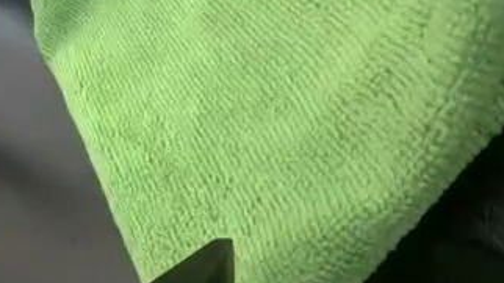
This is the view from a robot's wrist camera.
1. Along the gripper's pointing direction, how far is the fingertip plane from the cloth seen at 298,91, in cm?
3.2 centimetres
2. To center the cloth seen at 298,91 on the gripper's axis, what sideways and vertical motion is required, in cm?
Left: 0.7 centimetres and up: 2.9 centimetres
